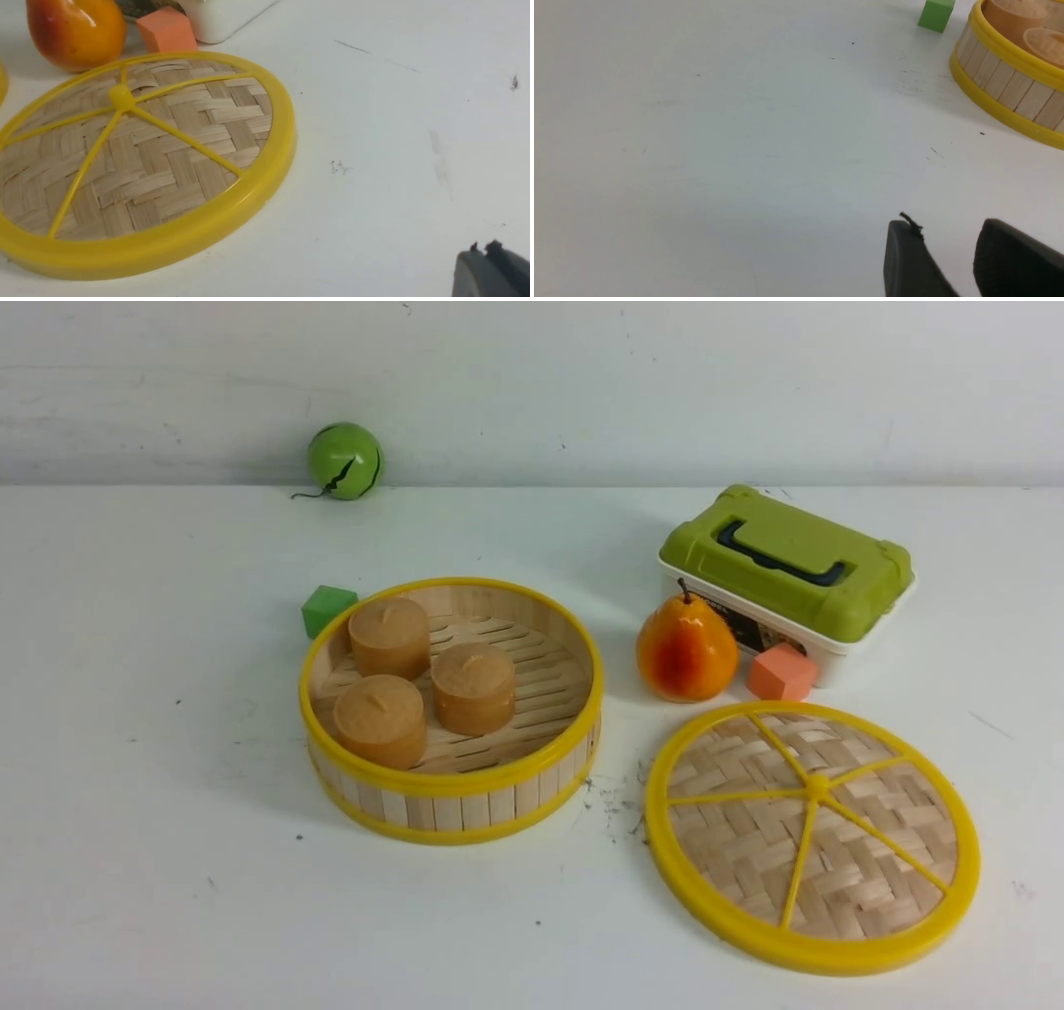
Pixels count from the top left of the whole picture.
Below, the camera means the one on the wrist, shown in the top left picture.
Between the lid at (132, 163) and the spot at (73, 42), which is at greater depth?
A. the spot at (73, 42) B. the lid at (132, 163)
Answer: A
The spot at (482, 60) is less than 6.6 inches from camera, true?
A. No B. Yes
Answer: A
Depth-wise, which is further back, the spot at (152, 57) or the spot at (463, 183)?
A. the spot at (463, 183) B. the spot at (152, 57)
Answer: B
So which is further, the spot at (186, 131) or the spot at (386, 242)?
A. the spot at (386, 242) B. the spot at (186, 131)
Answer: B
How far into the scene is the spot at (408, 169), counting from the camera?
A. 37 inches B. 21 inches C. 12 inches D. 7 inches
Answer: C
